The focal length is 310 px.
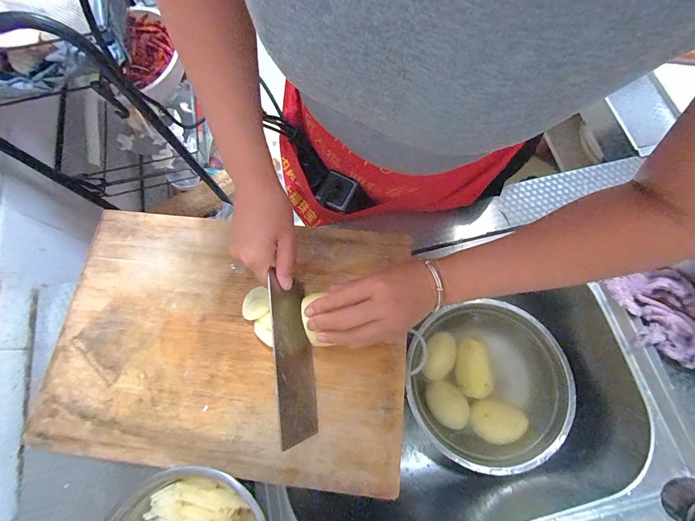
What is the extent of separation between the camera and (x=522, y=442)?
47.7cm

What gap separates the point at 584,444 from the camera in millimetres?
435

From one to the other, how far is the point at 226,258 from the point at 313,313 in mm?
169

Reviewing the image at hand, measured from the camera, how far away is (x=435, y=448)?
52.9cm

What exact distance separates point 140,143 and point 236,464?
60.2cm

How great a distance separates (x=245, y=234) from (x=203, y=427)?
0.795ft

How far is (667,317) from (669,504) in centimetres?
30.6

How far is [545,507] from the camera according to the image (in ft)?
1.343

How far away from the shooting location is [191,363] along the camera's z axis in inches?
15.55

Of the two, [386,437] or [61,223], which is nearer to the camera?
[386,437]

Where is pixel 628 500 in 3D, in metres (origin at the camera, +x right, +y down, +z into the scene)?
(0.323, 0.276, 0.356)

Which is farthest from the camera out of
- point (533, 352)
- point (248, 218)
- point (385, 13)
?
point (533, 352)

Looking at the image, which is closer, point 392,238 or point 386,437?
point 386,437

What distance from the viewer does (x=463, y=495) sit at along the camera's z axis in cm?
46.2

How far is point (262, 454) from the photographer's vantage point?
358 millimetres

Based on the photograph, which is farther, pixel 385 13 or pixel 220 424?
pixel 220 424

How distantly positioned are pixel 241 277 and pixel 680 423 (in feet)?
1.895

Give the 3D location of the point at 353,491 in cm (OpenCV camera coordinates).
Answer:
(0.6, 25.8, 34.6)

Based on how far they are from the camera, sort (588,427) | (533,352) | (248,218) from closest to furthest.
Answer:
(248,218)
(588,427)
(533,352)

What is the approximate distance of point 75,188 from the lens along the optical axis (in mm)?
552

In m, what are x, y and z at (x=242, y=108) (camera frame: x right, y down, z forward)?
(-0.107, -0.155, 0.315)

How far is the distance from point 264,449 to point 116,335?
24.8cm

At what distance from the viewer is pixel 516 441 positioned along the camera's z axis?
1.580 feet
